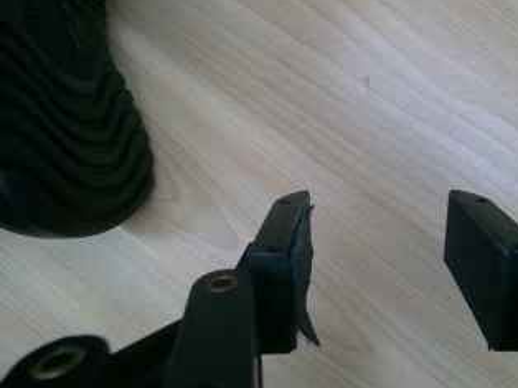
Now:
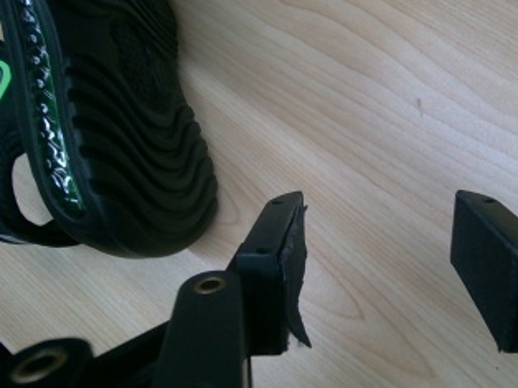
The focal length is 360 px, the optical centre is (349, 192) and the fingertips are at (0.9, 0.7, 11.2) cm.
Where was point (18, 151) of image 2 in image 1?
out of view
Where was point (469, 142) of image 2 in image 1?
[415, 124]
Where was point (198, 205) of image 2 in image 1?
[129, 181]
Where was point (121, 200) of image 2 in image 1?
[30, 177]
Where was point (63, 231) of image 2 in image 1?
out of view
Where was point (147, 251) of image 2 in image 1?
[67, 231]
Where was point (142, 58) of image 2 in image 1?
[57, 14]
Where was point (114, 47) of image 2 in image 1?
out of view
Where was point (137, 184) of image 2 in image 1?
[52, 159]
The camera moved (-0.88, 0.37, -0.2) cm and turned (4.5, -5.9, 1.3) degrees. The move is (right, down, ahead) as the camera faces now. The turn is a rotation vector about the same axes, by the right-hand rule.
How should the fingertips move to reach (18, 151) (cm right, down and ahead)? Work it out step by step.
In image 1: out of view, so can't triangulate
Depth ≈ 13.1 cm
Right of the camera = (x − centre x) × depth / focal length = (18 − 349) × 13.1 / 360 = -12.0 cm
Down from the camera = (y − centre y) × depth / focal length = (151 − 192) × 13.1 / 360 = -1.5 cm
Offset = (right, down, depth) − fingertips = (-12.0, -1.5, 13.1) − (0.9, 0.7, 11.2) = (-12.9, -2.2, 1.9) cm
If I closed now, would that point be between the fingertips? no
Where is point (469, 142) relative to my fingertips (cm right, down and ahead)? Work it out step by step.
In image 1: (415, 124)
Lens distortion: small
Corrected for the turn = (415, 124) rotated by (-4.5, 5.9, -1.3) degrees = (452, 150)
Shift in x = 452 − 469 = -17 px
Pixels from centre = 452 − 349 = 103 px
Depth = (focal length × move right − pixels from centre × move ahead) / shift = (360 × (-0.88) − 103 × (-0.2)) / (-17) = (-316.8 − (-20.6)) / (-17) = -296.2 / (-17) = 17.4 cm
Right of the camera = (x − centre x) × depth / focal length = (469 − 349) × 17.4 / 360 = 5.8 cm
Down from the camera = (y − centre y) × depth / focal length = (142 − 192) × 17.4 / 360 = -2.4 cm
Offset = (right, down, depth) − fingertips = (5.8, -2.4, 17.4) − (0.9, 0.7, 11.2) = (4.9, -3.1, 6.2) cm
If I closed now, would that point be between the fingertips? no
